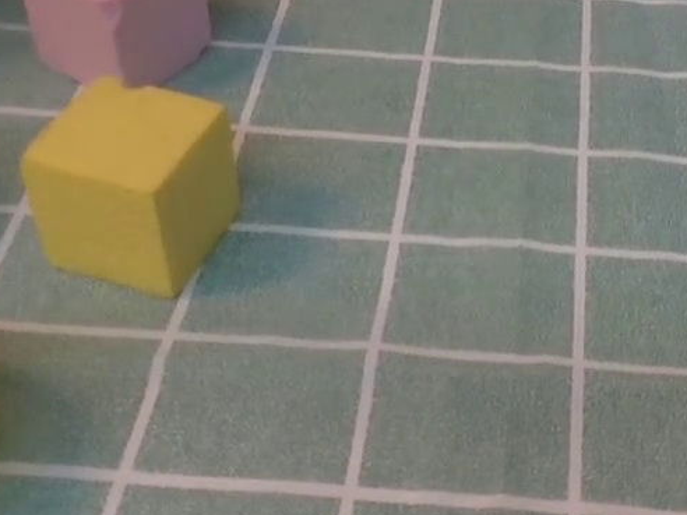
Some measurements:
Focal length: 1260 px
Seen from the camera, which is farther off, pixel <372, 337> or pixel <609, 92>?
Pixel <609, 92>
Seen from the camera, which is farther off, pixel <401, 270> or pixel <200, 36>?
Pixel <200, 36>
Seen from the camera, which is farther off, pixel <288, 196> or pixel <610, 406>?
Pixel <288, 196>
